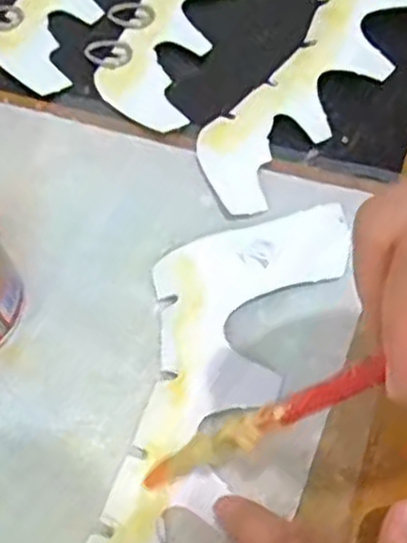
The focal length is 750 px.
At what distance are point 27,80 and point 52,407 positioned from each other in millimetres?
201

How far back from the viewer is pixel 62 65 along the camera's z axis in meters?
0.44

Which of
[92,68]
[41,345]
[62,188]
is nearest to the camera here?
[41,345]

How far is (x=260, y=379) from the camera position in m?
0.32

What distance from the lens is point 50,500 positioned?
11.87 inches

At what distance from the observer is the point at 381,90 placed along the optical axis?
1.361ft

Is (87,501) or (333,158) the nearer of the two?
(87,501)

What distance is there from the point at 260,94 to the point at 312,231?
0.10 metres

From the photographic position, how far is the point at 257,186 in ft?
1.25

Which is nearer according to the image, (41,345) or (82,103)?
(41,345)

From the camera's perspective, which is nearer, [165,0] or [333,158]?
[333,158]

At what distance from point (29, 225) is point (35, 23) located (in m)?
0.15

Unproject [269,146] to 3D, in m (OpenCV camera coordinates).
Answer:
(0.035, -0.065, 0.395)

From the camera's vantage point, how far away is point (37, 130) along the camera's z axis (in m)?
0.42

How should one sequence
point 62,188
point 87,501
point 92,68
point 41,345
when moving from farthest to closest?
1. point 92,68
2. point 62,188
3. point 41,345
4. point 87,501

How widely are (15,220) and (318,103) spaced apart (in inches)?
6.71

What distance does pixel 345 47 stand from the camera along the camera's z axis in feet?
1.40

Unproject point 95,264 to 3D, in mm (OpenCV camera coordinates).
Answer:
(-52, -3, 363)

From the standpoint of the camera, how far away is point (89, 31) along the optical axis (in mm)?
456

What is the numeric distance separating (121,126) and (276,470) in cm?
20.8

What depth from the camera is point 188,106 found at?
420mm

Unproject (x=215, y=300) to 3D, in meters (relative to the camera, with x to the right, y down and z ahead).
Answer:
(0.005, 0.013, 0.339)

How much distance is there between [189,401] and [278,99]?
18.2cm
